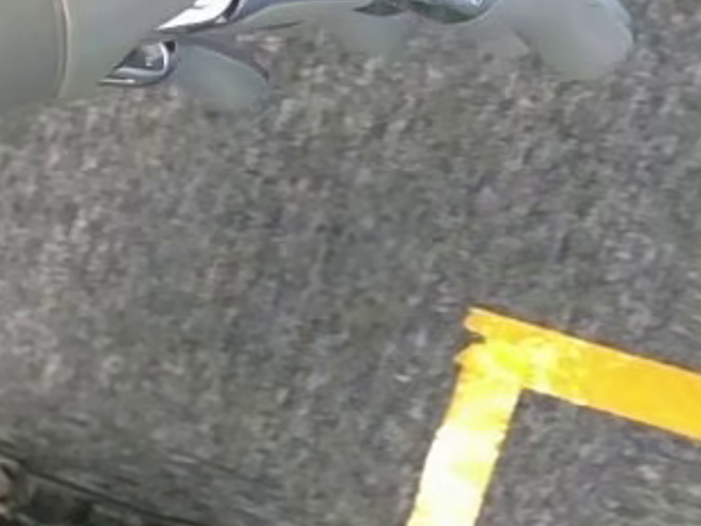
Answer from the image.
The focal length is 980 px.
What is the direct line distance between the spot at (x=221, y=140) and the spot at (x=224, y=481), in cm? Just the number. 17.6
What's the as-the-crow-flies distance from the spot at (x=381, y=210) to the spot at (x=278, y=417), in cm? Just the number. 11.9
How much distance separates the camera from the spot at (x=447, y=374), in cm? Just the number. 49.7
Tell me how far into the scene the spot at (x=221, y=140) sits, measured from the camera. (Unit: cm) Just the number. 50.1
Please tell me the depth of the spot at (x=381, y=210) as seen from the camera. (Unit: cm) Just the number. 49.6
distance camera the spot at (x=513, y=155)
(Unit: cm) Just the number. 48.9
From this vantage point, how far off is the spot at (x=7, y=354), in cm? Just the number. 51.8
